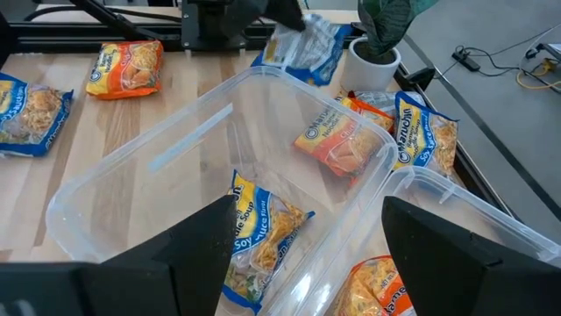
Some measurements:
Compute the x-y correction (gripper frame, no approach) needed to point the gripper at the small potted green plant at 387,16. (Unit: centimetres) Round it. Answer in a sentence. It's 15 centimeters to the right and 11 centimeters up.
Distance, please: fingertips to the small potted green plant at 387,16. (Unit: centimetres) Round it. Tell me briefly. approx 43 centimeters
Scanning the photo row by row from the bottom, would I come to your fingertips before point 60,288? No.
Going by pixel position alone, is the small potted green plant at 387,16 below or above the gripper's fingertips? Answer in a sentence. In the camera image, the small potted green plant at 387,16 is above the gripper's fingertips.
